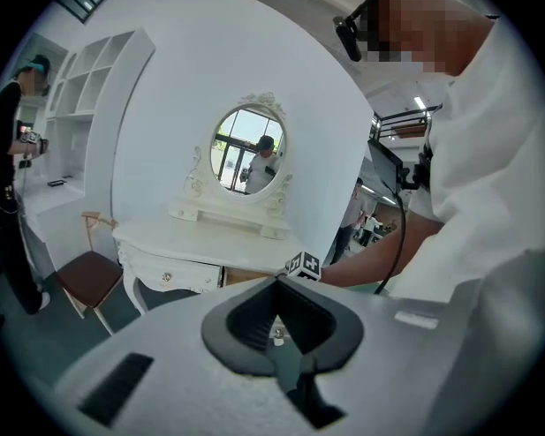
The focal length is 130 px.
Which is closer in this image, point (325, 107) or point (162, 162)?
point (162, 162)

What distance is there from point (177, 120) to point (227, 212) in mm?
668

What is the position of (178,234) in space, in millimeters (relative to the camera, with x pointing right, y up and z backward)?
(-436, -79, -544)

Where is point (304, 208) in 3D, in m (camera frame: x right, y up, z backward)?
(0.247, 0.072, -1.014)

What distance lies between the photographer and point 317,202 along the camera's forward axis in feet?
3.399

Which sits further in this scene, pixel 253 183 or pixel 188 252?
pixel 253 183

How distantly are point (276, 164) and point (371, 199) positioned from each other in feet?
19.335

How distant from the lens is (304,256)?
1.106 feet

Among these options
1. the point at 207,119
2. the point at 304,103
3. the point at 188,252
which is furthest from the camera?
the point at 304,103

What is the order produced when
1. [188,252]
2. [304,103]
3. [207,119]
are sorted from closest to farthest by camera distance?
[188,252] → [207,119] → [304,103]

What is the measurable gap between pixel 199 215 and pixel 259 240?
0.388 m

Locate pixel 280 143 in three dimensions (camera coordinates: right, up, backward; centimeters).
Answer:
(5.4, 50.2, -81.8)

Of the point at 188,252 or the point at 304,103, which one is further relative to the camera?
the point at 304,103

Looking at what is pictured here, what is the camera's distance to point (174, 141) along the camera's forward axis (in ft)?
2.081

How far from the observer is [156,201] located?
71.6 centimetres

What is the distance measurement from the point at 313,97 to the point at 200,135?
83.1 centimetres

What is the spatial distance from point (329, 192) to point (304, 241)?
18.36 inches

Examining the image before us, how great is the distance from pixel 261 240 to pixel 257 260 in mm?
203

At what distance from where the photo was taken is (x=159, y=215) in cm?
60.6

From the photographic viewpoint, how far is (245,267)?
53.6 cm

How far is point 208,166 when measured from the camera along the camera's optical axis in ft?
2.375

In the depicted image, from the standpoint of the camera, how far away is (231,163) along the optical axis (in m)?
0.792

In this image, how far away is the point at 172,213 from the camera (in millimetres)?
649
